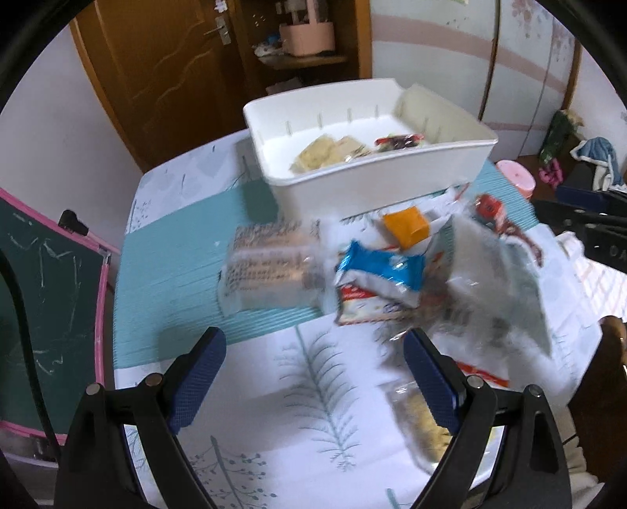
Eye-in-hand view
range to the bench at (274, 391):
20 cm
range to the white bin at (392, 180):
24 cm
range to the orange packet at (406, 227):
25 cm
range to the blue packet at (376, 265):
20 cm
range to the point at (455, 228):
22 cm
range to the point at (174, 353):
22 cm
